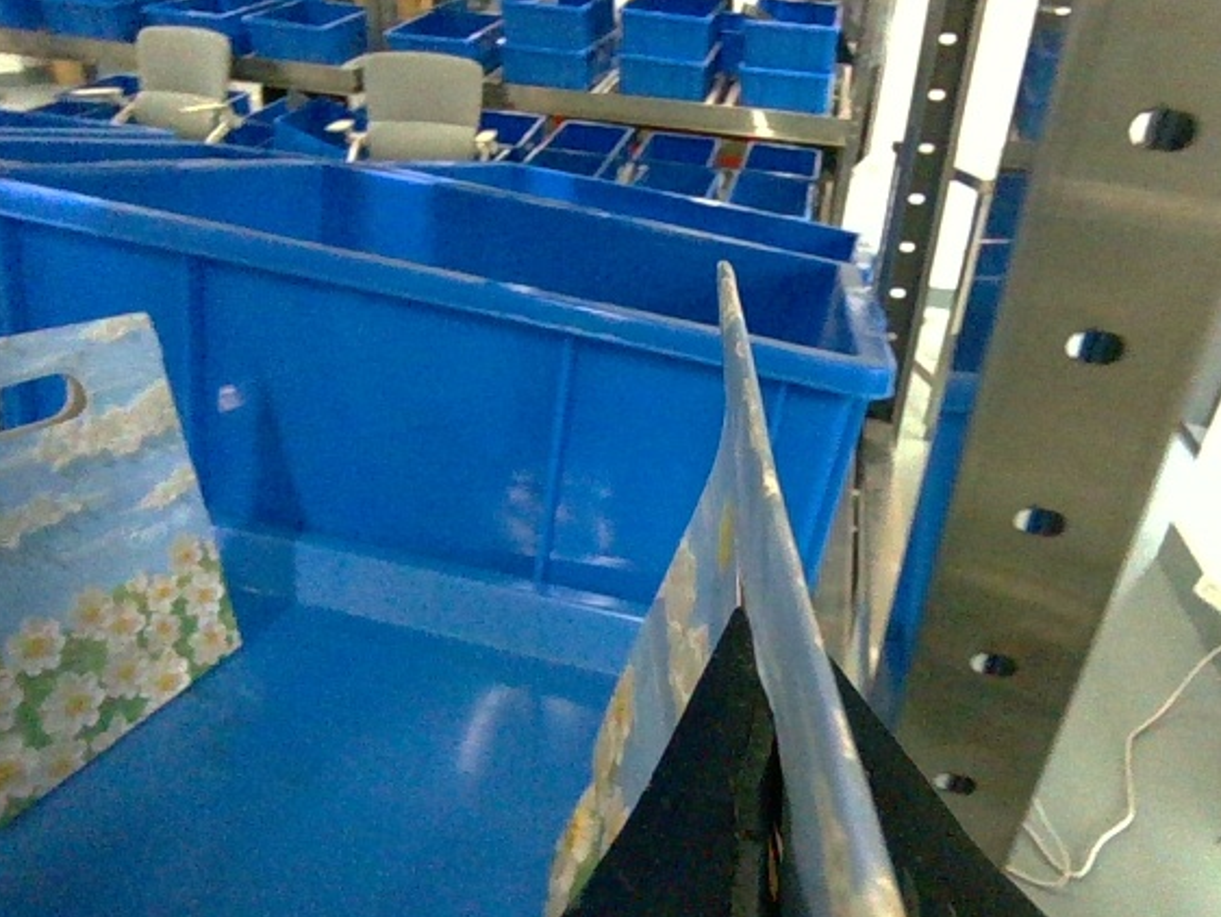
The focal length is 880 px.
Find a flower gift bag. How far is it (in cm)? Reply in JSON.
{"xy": [101, 605], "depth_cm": 33.0}
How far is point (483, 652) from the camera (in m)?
0.428
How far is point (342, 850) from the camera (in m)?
0.314
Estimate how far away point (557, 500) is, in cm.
42.8
